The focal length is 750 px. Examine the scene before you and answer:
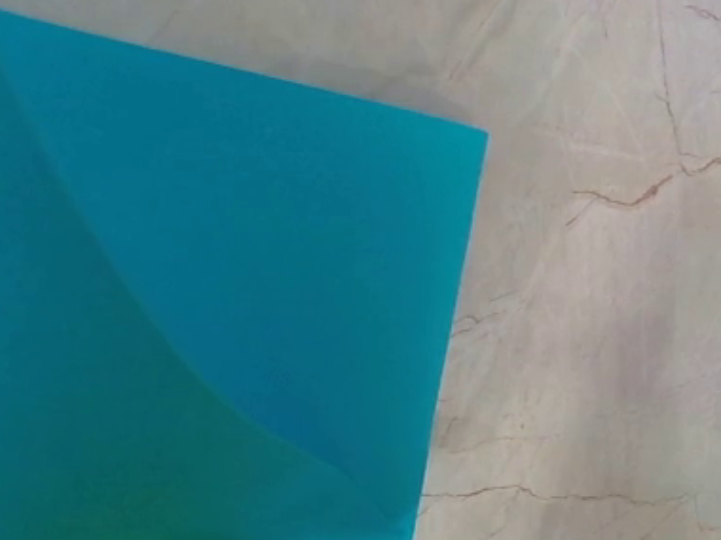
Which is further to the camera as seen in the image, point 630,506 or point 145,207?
point 630,506

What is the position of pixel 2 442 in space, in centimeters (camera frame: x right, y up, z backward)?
(-3.2, -1.6, -6.8)

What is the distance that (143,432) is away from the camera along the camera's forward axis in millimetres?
76

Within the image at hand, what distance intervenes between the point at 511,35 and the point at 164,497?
0.234 feet

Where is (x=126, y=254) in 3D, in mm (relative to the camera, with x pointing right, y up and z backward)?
(-22, 1, -71)

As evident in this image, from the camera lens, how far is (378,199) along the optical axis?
0.088 m

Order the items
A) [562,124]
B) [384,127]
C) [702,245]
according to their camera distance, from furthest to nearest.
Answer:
[702,245] → [562,124] → [384,127]

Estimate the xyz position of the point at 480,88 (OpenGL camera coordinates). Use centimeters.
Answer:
(1.6, 2.4, -9.8)

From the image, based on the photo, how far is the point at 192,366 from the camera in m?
0.078

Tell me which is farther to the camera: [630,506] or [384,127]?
[630,506]

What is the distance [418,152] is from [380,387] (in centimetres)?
3.0

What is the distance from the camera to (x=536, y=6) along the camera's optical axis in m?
0.101

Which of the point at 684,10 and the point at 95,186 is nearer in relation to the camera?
the point at 95,186

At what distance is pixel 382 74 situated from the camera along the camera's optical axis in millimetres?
87

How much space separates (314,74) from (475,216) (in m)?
0.032

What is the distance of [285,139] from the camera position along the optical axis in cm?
7.9

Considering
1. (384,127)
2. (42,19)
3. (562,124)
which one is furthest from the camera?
(562,124)

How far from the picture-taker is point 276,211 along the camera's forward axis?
8.0 cm

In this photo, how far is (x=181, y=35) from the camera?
72 mm

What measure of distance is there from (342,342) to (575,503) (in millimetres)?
75

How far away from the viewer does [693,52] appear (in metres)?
0.129

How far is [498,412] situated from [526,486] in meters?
0.020
